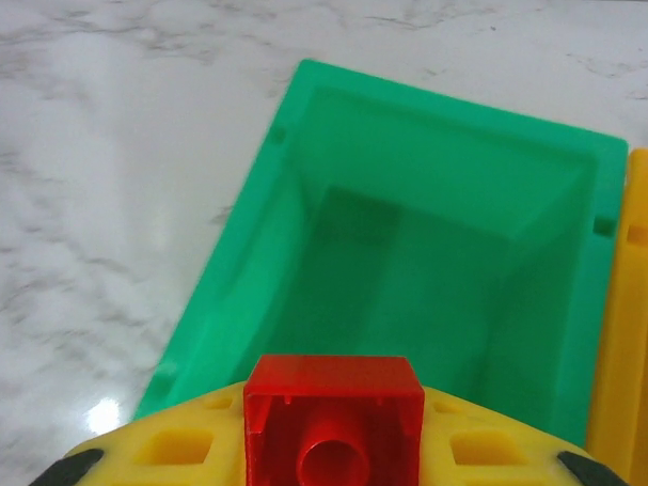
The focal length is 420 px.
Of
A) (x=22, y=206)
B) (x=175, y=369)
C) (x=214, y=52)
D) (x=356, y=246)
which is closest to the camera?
(x=175, y=369)

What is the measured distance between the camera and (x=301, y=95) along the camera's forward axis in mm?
153

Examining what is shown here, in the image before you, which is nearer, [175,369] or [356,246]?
[175,369]

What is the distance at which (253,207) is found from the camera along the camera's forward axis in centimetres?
14.0

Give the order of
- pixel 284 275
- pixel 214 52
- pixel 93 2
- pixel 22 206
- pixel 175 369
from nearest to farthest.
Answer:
pixel 175 369, pixel 284 275, pixel 22 206, pixel 214 52, pixel 93 2

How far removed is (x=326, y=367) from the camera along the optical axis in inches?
3.11

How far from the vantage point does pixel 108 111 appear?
0.832ft

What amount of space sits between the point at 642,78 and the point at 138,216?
296mm

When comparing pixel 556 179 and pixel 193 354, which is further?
pixel 556 179

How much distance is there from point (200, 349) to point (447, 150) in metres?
0.115

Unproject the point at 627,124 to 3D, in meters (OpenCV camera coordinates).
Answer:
(0.169, -0.066, 0.230)

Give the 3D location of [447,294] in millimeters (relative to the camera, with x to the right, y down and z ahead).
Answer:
(60, 25, 202)

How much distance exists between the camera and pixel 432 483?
0.210ft

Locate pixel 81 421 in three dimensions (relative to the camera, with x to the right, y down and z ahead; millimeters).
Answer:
(-113, 83, 195)

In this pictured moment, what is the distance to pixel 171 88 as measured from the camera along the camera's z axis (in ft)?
0.842

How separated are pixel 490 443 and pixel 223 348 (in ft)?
0.322

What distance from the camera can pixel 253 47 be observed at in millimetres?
263

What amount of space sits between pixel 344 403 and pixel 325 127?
122 millimetres

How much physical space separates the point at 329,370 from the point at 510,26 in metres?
0.265

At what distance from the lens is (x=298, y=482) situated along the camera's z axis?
0.071 meters

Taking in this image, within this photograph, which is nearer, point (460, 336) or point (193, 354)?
point (193, 354)

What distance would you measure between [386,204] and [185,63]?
15.7cm

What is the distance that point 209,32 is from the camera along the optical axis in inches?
10.62
